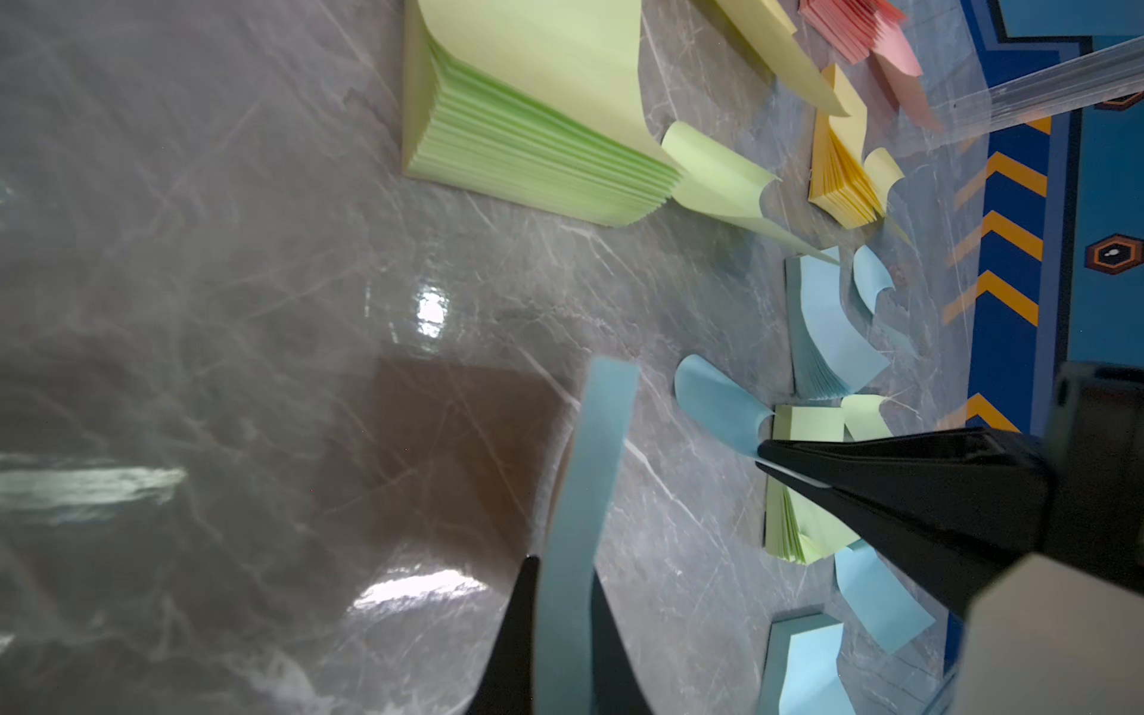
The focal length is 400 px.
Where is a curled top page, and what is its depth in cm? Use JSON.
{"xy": [721, 187], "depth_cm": 17.8}
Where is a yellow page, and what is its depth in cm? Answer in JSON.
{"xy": [760, 25], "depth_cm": 17.9}
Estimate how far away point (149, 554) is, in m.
0.08
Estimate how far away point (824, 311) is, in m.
0.23
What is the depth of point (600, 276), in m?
0.14
